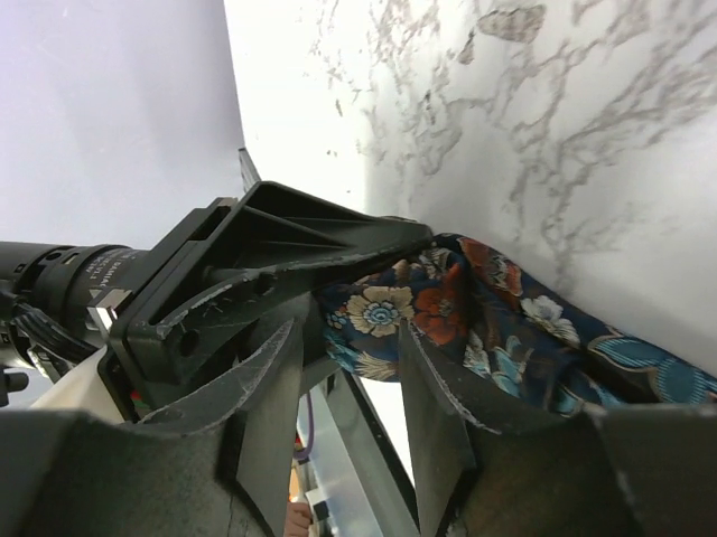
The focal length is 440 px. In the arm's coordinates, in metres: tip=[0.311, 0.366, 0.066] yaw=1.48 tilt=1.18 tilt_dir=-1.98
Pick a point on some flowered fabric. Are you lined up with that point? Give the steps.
Flowered fabric: at (494, 321)
Spot straight below the gripper: (350, 330)
Gap right in the image ≈ 0.018 m
Gap up in the image ≈ 0.002 m
Image right, in the arm's axes = (cos(yaw), sin(yaw)) = (cos(1.48), sin(1.48)) = (0.091, 0.996)
Image up, in the arm's axes = (-sin(yaw), cos(yaw)) = (-0.996, 0.091)
Move = gap right · image right + gap up · image up = 0.018 · (0.091, 0.996) + 0.002 · (-0.996, 0.091) = (0.000, 0.018) m
Target = tip + move = (0.311, 0.366) + (0.000, 0.018) = (0.311, 0.384) m
Distance to move = √(0.000² + 0.018²) = 0.018 m
Lined up (within 0.02 m)? 0.018 < 0.02, so yes
